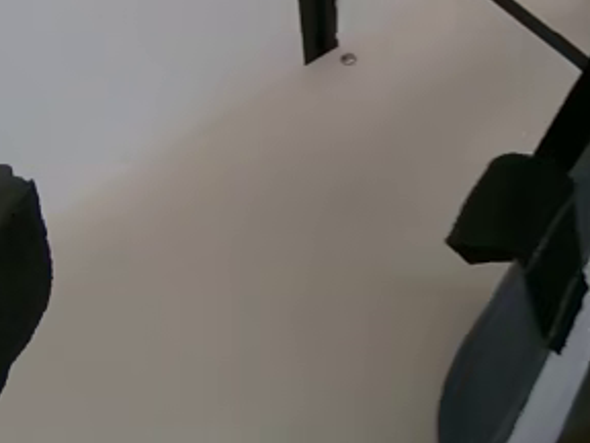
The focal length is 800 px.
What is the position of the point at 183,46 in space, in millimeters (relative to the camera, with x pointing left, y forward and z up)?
(86, 623, 136)

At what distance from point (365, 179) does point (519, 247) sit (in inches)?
19.11

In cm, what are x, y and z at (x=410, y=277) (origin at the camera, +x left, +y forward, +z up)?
(-9.0, 62.2, -4.3)

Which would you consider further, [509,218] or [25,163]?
[25,163]

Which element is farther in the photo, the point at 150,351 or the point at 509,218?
the point at 150,351

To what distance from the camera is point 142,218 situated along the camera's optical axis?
66.9 centimetres

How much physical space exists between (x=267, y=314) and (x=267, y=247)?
56 millimetres

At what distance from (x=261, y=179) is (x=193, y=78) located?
10.0cm

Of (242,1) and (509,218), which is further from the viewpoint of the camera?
(242,1)

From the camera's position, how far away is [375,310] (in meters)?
0.612

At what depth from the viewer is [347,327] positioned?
0.608 m

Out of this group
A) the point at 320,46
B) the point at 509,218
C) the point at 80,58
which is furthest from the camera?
the point at 320,46

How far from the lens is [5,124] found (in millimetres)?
579

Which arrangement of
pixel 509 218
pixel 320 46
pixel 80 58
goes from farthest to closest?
pixel 320 46
pixel 80 58
pixel 509 218

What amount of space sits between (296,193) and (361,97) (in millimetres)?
114

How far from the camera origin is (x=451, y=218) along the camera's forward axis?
64.4 centimetres

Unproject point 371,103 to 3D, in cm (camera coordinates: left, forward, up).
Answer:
(-6.9, 70.6, 10.5)

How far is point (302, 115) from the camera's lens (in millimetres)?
706

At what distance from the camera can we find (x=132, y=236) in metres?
0.663

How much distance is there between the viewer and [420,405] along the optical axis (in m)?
0.575

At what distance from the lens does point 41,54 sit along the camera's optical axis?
55.1cm

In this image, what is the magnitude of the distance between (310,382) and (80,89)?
269mm

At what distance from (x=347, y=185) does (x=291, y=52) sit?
13.3 cm
